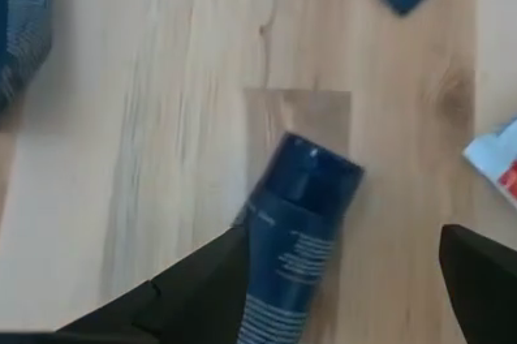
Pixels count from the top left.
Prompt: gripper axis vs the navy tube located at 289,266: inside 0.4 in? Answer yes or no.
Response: no

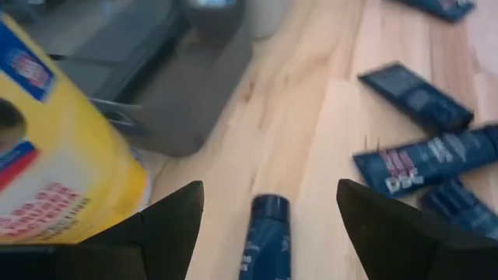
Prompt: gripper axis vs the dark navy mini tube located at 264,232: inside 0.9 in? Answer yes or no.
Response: no

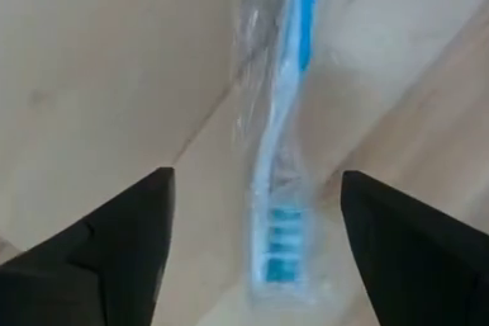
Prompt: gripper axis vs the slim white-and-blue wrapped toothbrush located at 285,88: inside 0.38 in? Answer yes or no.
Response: no

